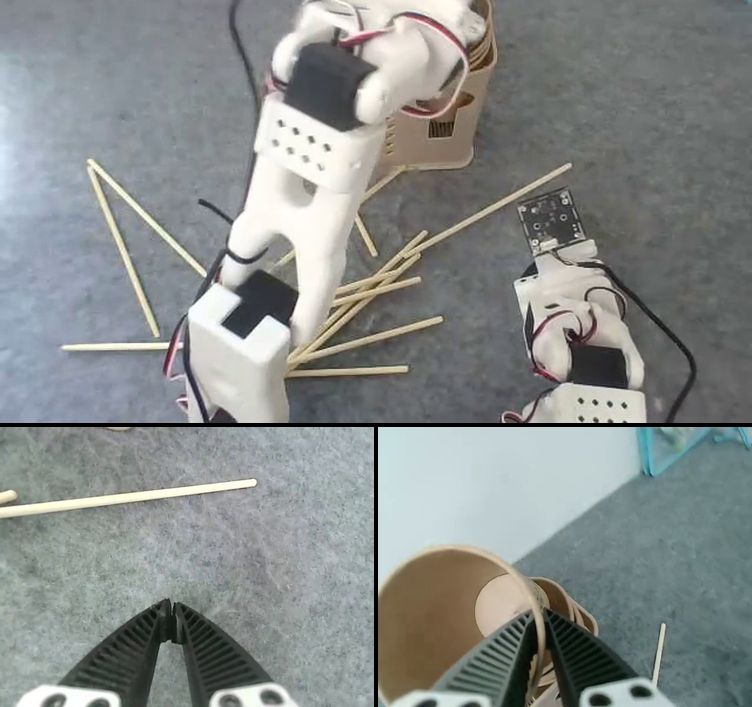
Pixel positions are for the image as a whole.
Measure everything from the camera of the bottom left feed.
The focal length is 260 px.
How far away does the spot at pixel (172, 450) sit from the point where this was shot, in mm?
191 mm
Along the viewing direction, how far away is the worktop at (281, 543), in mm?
198 mm
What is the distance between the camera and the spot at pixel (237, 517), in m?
0.194 m
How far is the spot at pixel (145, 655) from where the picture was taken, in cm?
9.6 cm
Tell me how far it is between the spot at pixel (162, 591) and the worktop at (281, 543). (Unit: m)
0.098 m
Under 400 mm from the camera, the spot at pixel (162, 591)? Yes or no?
yes
